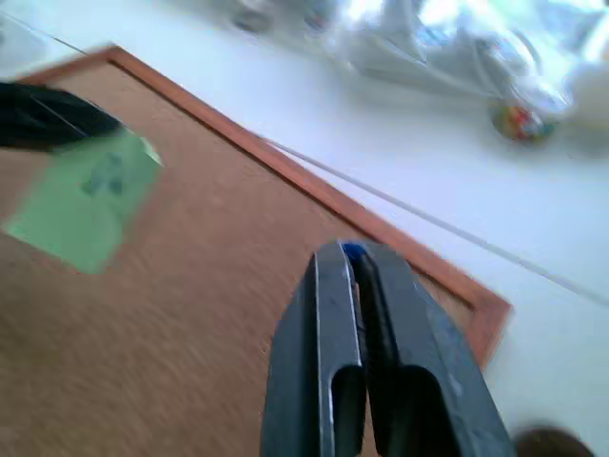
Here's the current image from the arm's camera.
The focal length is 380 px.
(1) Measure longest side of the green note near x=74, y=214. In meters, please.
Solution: 0.071 meters.
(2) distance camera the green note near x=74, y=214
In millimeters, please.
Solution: 186 millimeters.
